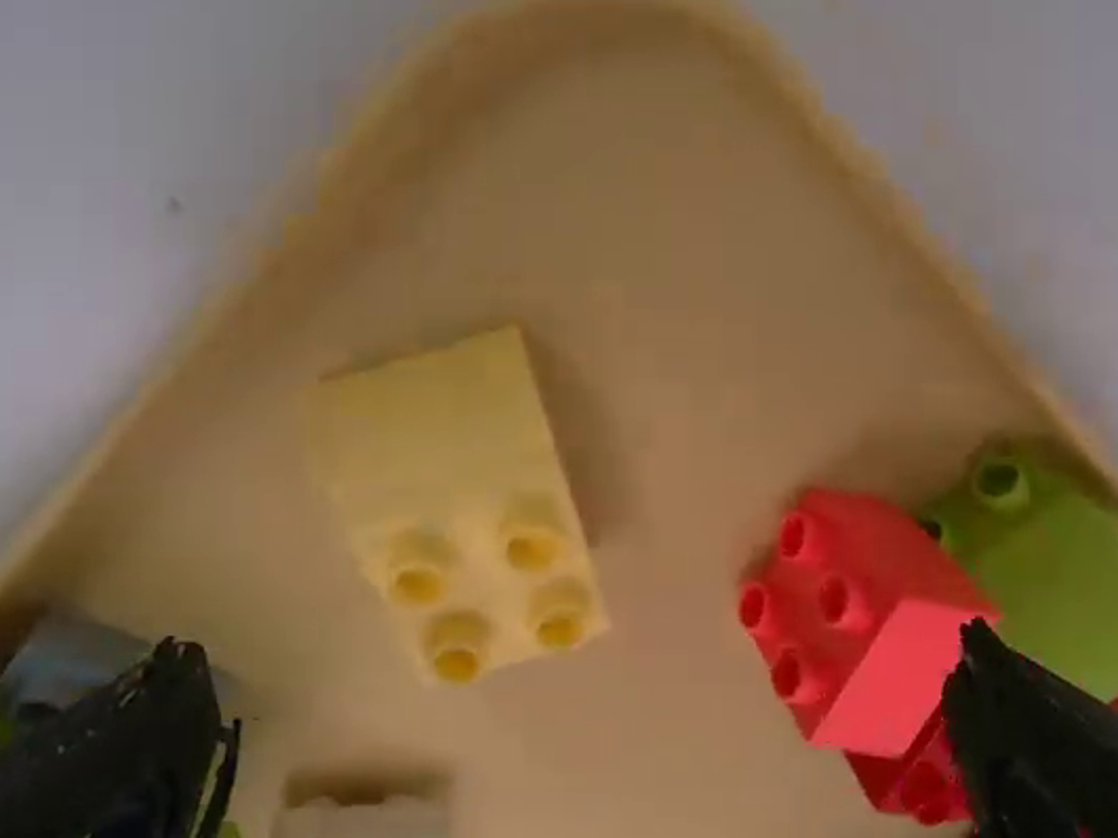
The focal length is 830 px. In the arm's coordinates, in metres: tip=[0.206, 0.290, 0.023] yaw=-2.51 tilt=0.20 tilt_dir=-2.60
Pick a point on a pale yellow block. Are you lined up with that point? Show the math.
Pale yellow block: pixel (460, 497)
Where the gripper would land: (539, 550)
Offset right in the image ≈ -0.010 m
Offset up in the image ≈ 0.008 m
Image right, in the arm's axes = (cos(yaw), sin(yaw)) = (cos(-2.51), sin(-2.51)) = (-0.807, -0.590)
Image up, in the arm's axes = (-sin(yaw), cos(yaw)) = (0.590, -0.807)
Move = offset right × image right + offset up × image up = -0.010 × (-0.807, -0.590) + 0.008 × (0.590, -0.807) = (0.013, -0.001) m
New position = tip + move = (0.206, 0.290) + (0.013, -0.001) = (0.219, 0.289) m
Distance to move = √(0.013² + (-0.001)²) = 0.013 m
Lined up (within 0.02 m)? 0.013 < 0.02, so yes
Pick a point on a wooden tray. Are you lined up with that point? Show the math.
Wooden tray: pixel (681, 217)
Where the gripper would land: (539, 550)
Offset right in the image ≈ 0.026 m
Offset up in the image ≈ 0.042 m
Image right, in the arm's axes = (cos(yaw), sin(yaw)) = (cos(-2.51), sin(-2.51)) = (-0.807, -0.590)
Image up, in the arm's axes = (-sin(yaw), cos(yaw)) = (0.590, -0.807)
Move = offset right × image right + offset up × image up = 0.026 × (-0.807, -0.590) + 0.042 × (0.590, -0.807) = (0.004, -0.049) m
New position = tip + move = (0.206, 0.290) + (0.004, -0.049) = (0.210, 0.241) m
Distance to move = √(0.004² + (-0.049)²) = 0.049 m
Lined up (within 0.02 m)? 0.049 ≥ 0.02, so no
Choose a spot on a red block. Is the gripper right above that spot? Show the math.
Red block: pixel (860, 615)
Where the gripper would land: (539, 550)
Offset right in the image ≈ 0.048 m
Offset up in the image ≈ -0.014 m
Image right, in the arm's axes = (cos(yaw), sin(yaw)) = (cos(-2.51), sin(-2.51)) = (-0.807, -0.590)
Image up, in the arm's axes = (-sin(yaw), cos(yaw)) = (0.590, -0.807)
Move = offset right × image right + offset up × image up = 0.048 × (-0.807, -0.590) + (-0.014) × (0.590, -0.807) = (-0.047, -0.017) m
New position = tip + move = (0.206, 0.290) + (-0.047, -0.017) = (0.159, 0.273) m
Distance to move = √((-0.047)² + (-0.017)²) = 0.050 m
Lined up (within 0.02 m)? 0.050 ≥ 0.02, so no
